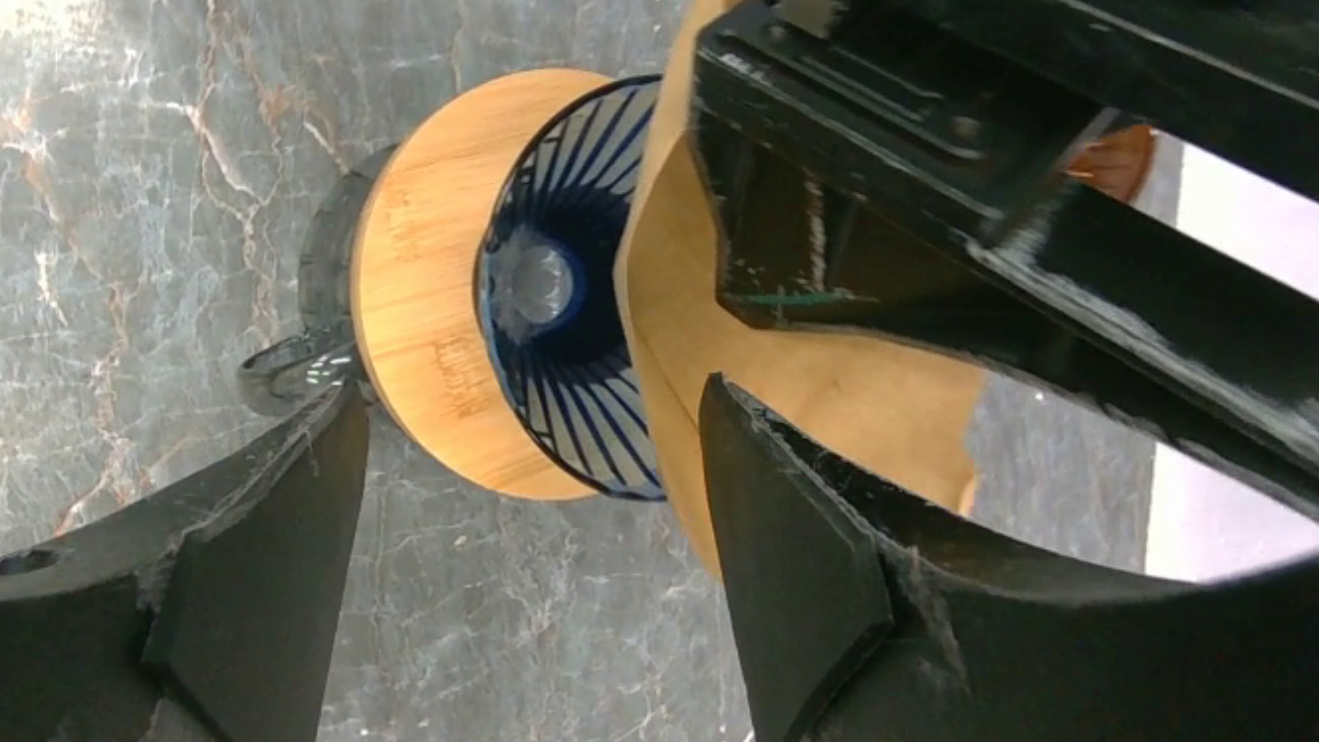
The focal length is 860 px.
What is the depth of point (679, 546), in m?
0.389
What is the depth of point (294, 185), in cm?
31.0
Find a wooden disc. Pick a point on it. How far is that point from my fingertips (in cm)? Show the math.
Where the fingertips would meet: at (532, 399), depth ≈ 15.0 cm
Wooden disc: at (425, 219), depth ≈ 22.1 cm
Forward = object depth - fingertip depth = 22.1 - 15.0 = 7.1 cm
Right of the fingertips ≈ -2.8 cm
Down from the fingertips ≈ -3.8 cm
Straight-line distance = sqrt(forward^2 + right^2 + down^2) = sqrt(7.1^2 + (-2.8)^2 + (-3.8)^2) = 8.5 cm
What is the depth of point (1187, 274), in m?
0.103
